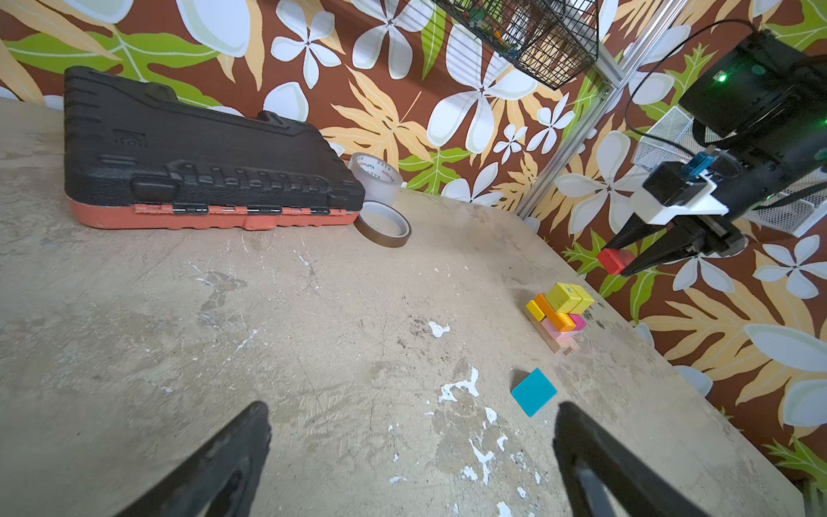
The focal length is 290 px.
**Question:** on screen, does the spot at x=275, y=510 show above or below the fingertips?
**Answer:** below

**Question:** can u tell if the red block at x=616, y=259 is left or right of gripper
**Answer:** right

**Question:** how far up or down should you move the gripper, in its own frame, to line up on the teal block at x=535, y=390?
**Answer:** 17.9 cm down

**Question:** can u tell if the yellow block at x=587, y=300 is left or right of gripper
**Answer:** right

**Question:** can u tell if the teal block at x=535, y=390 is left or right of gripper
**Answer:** right

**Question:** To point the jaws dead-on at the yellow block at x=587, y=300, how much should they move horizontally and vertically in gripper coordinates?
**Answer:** 25.9 cm right, then 15.5 cm down

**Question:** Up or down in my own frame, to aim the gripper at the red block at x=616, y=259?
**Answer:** down

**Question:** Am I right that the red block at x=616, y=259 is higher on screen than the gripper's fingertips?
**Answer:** yes

